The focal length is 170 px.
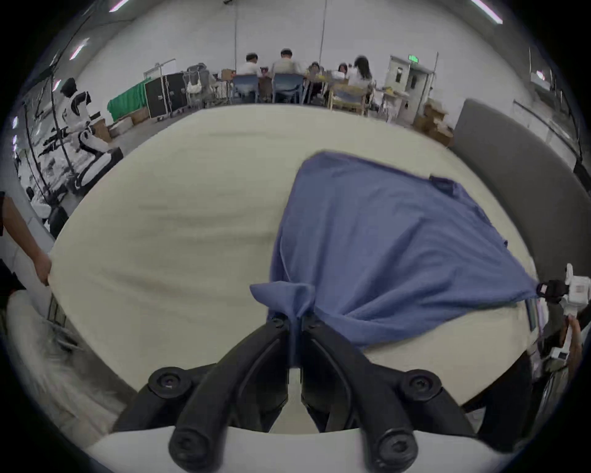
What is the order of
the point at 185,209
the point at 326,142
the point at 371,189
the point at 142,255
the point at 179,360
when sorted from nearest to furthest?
the point at 179,360 → the point at 142,255 → the point at 185,209 → the point at 371,189 → the point at 326,142

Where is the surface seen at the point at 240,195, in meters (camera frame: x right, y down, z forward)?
(-0.110, -0.084, 0.330)

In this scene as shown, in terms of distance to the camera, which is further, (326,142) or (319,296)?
(326,142)

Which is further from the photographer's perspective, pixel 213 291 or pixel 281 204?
pixel 281 204

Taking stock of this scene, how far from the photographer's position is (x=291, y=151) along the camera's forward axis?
0.463 meters

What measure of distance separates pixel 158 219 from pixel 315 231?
307 millimetres

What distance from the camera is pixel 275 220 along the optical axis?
0.293m

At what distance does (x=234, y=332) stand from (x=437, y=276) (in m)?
0.291

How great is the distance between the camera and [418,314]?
0.620ft

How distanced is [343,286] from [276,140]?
1.617 feet

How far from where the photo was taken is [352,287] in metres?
0.216

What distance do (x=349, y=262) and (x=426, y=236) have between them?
0.184m

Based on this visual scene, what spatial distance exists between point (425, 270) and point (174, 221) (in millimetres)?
450

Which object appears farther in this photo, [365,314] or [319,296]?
[319,296]

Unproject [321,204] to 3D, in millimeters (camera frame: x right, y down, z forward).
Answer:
(47, -59, 312)

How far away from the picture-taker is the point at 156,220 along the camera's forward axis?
27.8cm

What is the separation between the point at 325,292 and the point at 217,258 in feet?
0.527

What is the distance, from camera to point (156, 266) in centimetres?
22.0

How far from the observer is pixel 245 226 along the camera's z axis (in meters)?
0.281

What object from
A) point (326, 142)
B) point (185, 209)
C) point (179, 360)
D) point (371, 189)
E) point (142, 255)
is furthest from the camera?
point (326, 142)

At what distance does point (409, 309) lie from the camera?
0.194 metres

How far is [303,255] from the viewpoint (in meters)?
0.247

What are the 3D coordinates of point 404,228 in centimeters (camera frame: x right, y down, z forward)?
(19.8, -1.6, 28.0)
